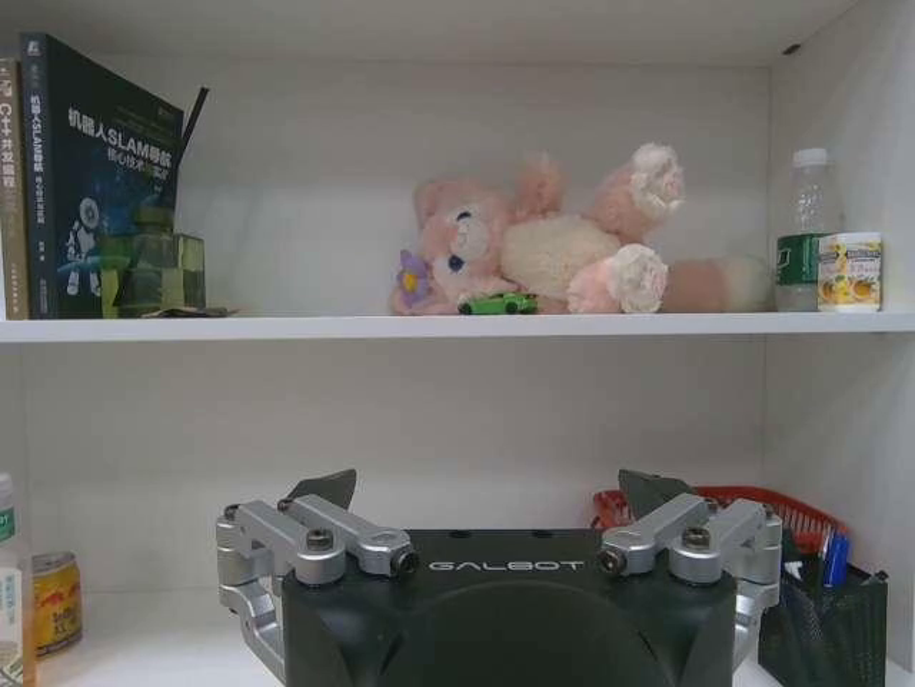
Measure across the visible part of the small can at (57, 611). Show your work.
True size ≈ 9.7 cm
Endpoints: (56, 553), (59, 650)
Size in pixels = √((59 - 56)² + (650 - 553)²) = 97 px
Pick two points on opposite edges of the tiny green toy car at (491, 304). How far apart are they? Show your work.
True size ≈ 7.7 cm
Endpoints: (461, 304), (536, 304)
Size in pixels = 536 - 461 = 75 px
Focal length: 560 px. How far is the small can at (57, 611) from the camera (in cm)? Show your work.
Depth = focal length × true size / size in pixels = 560 × 9.7 / 97 = 56.0 cm
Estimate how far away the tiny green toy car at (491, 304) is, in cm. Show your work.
Depth = focal length × true size / size in pixels = 560 × 7.7 / 75 = 57.5 cm
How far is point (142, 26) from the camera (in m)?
0.611
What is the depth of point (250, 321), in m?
0.474
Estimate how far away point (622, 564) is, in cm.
13.1
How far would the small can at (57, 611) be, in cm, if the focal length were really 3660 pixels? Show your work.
Depth = focal length × true size / size in pixels = 3660 × 9.7 / 97 = 366.0 cm
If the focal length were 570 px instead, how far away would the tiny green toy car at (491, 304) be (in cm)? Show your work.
Depth = focal length × true size / size in pixels = 570 × 7.7 / 75 = 58.5 cm
